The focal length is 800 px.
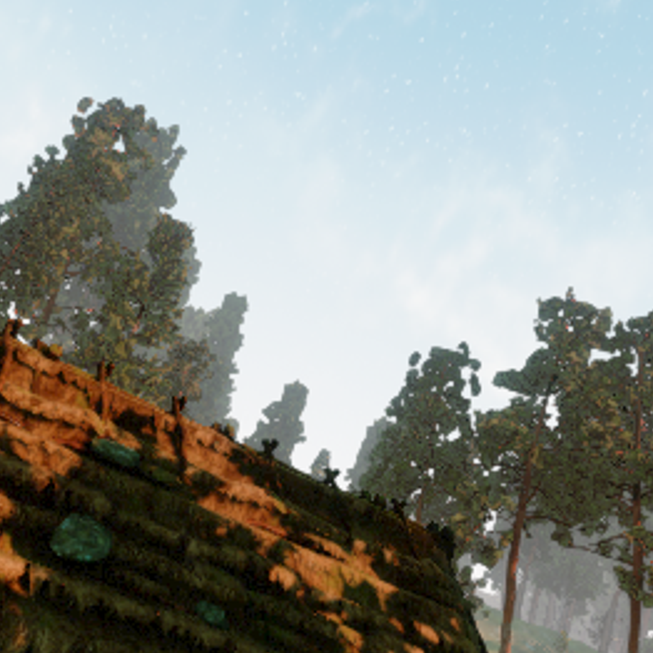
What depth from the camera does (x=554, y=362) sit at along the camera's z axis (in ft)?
222

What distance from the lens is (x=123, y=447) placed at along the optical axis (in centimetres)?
1381

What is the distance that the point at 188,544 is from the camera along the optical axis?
13.1 m

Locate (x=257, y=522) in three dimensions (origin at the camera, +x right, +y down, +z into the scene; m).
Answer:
(-1.38, 3.69, 14.98)

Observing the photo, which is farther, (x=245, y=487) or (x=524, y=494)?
(x=524, y=494)

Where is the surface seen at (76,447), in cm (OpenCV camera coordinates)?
(-437, 208, 1327)

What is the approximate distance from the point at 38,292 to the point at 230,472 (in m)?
53.7

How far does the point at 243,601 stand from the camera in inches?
508

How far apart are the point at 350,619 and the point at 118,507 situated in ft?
15.5

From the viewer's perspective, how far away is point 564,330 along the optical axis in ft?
227

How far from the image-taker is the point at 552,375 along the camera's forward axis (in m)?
69.3

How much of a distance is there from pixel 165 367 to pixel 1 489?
64.8 meters

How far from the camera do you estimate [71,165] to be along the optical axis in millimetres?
70810

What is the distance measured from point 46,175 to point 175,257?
43.9 feet

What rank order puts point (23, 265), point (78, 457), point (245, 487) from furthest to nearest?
point (23, 265), point (245, 487), point (78, 457)

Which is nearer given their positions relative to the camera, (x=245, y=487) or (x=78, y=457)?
(x=78, y=457)

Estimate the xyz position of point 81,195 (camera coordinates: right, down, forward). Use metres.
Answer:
(-21.31, -11.22, 66.20)

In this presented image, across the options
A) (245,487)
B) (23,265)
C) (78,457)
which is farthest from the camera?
(23,265)

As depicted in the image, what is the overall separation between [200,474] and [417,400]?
5405cm

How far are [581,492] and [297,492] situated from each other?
54.8 meters

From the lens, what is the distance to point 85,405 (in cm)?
1447

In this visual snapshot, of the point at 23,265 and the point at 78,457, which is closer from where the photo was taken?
the point at 78,457

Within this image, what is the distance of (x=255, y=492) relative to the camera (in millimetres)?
15546
